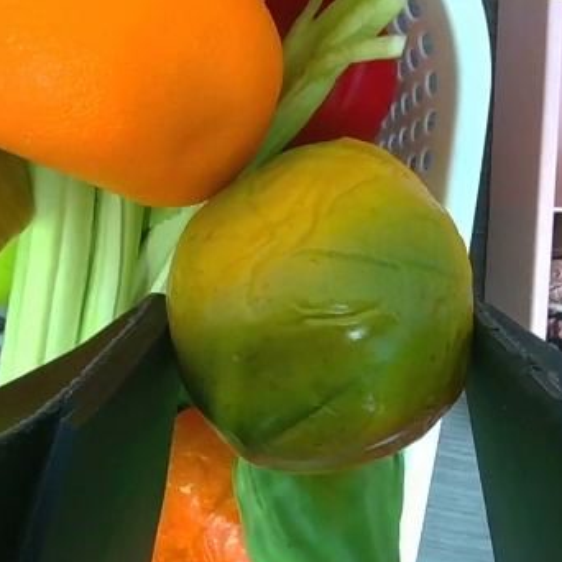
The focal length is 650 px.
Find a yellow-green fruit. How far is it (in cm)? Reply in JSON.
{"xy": [322, 294], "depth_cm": 10.4}
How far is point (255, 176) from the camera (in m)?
0.127
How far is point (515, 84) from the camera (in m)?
0.204
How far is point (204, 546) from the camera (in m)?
0.190
